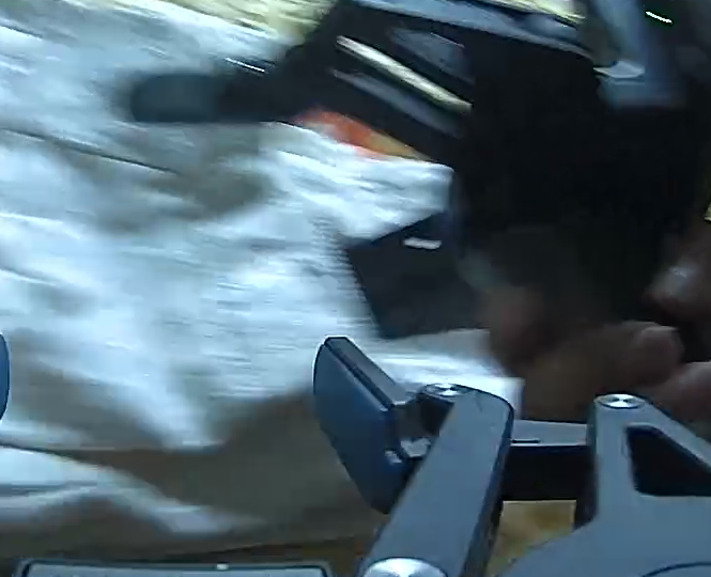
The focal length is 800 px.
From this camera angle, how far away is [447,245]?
0.237 meters

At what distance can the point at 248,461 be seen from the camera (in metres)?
0.171

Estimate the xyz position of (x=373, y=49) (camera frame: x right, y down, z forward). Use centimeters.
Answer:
(0.6, -6.0, 19.8)

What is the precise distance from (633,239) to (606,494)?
14.4cm

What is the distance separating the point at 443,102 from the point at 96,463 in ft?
0.410

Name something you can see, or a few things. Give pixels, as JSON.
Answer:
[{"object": "white textured towel", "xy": [12, 193]}]

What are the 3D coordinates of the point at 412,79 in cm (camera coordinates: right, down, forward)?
(1.6, -5.3, 20.3)

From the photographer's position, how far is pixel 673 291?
197 mm

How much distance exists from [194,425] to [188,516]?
0.065 ft

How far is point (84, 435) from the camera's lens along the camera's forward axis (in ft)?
0.512

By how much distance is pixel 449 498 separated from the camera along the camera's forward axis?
82mm

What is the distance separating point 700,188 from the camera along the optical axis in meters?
0.210

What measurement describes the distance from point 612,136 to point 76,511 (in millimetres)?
160

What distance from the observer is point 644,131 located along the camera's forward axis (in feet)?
0.669

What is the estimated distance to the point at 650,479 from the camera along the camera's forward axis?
9.4 centimetres
